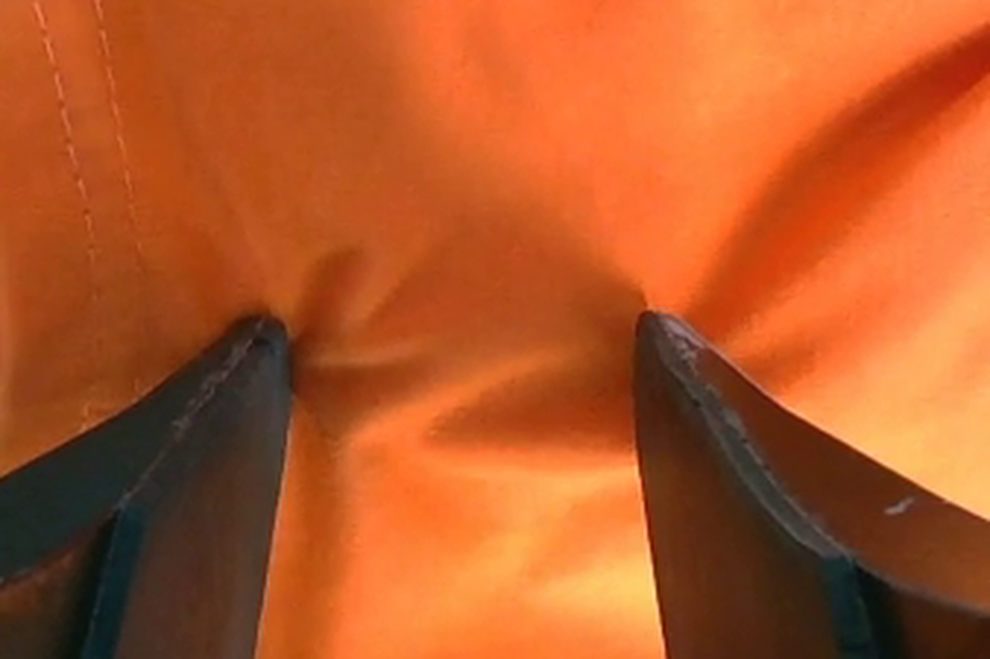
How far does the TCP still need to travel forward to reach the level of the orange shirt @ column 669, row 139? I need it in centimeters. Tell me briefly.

1.3 cm more.

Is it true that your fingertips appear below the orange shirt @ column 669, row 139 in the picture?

Yes.

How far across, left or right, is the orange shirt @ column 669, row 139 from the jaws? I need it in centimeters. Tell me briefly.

About 2.6 cm to the right.

